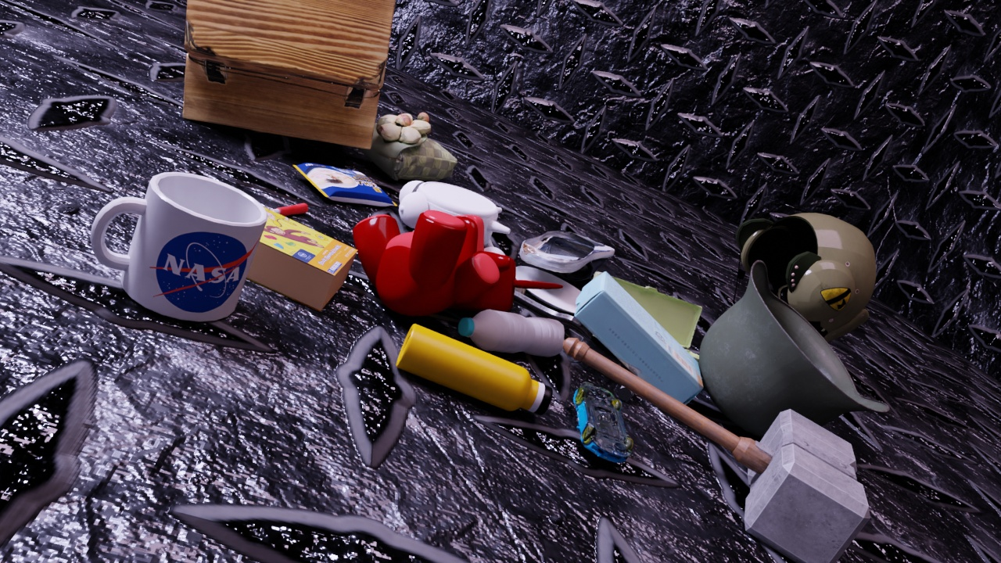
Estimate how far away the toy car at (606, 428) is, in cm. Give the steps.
Edges: (588, 382), (613, 462)
Actual size across the view ≈ 8.1 cm
Size in the image = √((613 - 588)² + (462 - 382)²) = 84 px
Focal length ≈ 720 px
Depth = focal length · actual size / size in the image = 720 · 8.1 / 84 = 69.4 cm
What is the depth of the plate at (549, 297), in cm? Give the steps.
Edges: (515, 273), (575, 304)
Actual size across the view ≈ 9.8 cm
Size in the image = √((575 - 515)² + (304 - 273)²) = 68 px
Depth = focal length · actual size / size in the image = 720 · 9.8 / 68 = 103.8 cm
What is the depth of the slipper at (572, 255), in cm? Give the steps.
Edges: (518, 253), (614, 249)
Actual size across the view ≈ 15.1 cm
Size in the image = √((614 - 518)² + (253 - 249)²) = 96 px
Depth = focal length · actual size / size in the image = 720 · 15.1 / 96 = 113.2 cm
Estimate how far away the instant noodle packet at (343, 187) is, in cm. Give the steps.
Edges: (293, 166), (394, 205)
Actual size across the view ≈ 15.6 cm
Size in the image = √((394 - 293)² + (205 - 166)²) = 108 px
Depth = focal length · actual size / size in the image = 720 · 15.6 / 108 = 104.0 cm
